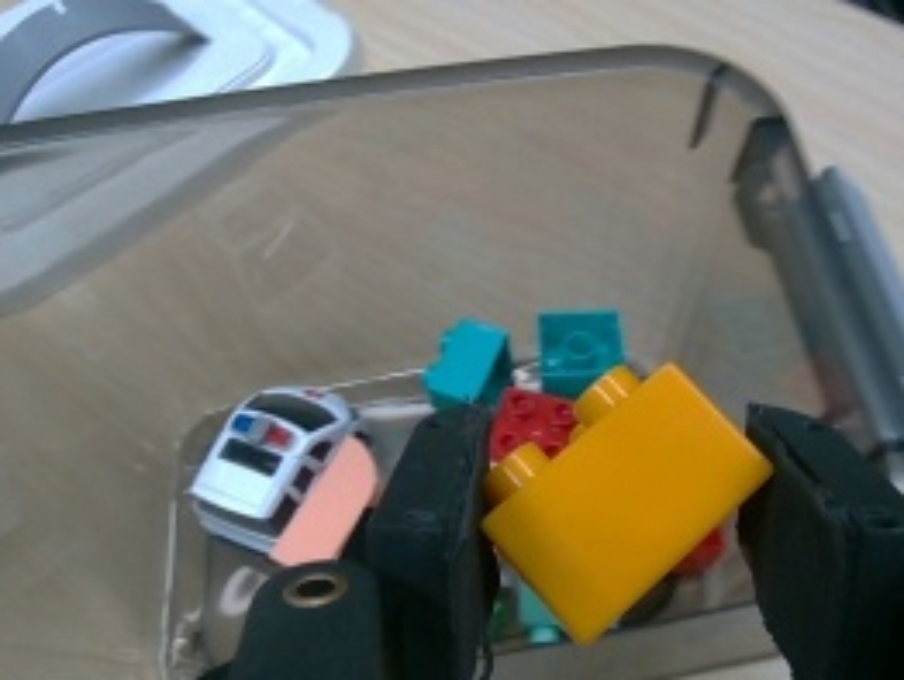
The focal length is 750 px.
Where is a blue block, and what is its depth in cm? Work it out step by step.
Position in the image: (584, 353)
Endpoints: (539, 355), (622, 355)
Span in the image = 622 − 539 = 83 px
True span ≈ 3.2 cm
Distance = focal length × true span ÷ span in the image = 750 × 3.2 ÷ 83 = 28.9 cm
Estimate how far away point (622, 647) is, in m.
0.136
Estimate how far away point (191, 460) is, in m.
0.296
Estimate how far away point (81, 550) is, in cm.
28.1
